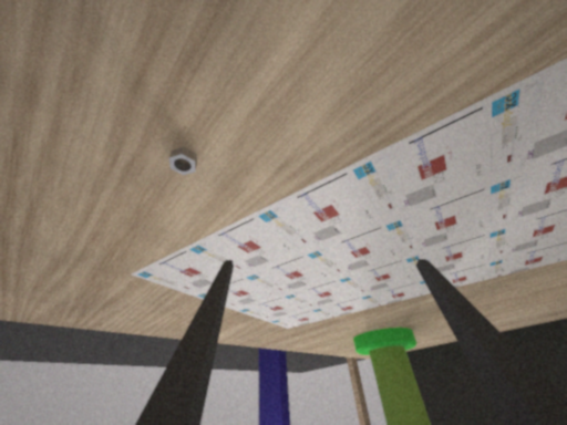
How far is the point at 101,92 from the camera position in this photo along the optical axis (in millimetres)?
82

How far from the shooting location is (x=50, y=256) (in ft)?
0.507

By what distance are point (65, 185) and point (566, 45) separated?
19.5cm

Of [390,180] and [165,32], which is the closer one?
[165,32]

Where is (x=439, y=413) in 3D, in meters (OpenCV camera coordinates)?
(0.323, 0.417, 0.517)

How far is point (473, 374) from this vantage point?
500mm

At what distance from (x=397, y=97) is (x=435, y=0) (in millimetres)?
27

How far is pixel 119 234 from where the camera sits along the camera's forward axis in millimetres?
142

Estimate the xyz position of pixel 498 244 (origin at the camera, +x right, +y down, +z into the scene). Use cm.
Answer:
(15.6, 2.3, 18.0)

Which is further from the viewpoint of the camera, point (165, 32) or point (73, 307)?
point (73, 307)

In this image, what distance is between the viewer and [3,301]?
201 millimetres

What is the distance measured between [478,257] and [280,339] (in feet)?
0.901

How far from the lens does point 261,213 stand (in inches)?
5.31

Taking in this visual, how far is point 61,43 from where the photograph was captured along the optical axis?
2.78 inches

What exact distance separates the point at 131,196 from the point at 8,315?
9.05 inches

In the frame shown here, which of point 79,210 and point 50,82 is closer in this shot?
point 50,82

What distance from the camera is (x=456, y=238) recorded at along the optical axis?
170 millimetres

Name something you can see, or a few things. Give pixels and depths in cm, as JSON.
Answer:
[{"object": "nut", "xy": [181, 165], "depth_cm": 10.4}]
